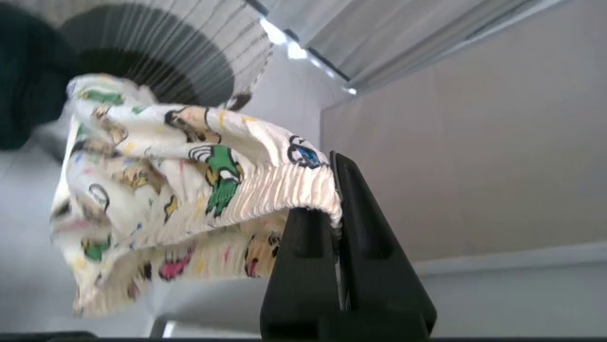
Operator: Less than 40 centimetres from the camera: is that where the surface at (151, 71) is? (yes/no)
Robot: no
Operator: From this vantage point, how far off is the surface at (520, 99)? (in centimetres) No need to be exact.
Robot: It's 91 centimetres away.
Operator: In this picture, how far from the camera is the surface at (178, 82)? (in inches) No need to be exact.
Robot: Close to 34 inches.
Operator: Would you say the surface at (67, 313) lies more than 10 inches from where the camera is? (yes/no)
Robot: yes
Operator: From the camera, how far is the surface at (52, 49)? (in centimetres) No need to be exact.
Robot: 39 centimetres or so.
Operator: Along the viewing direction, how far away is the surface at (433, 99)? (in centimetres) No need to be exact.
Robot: 112 centimetres.
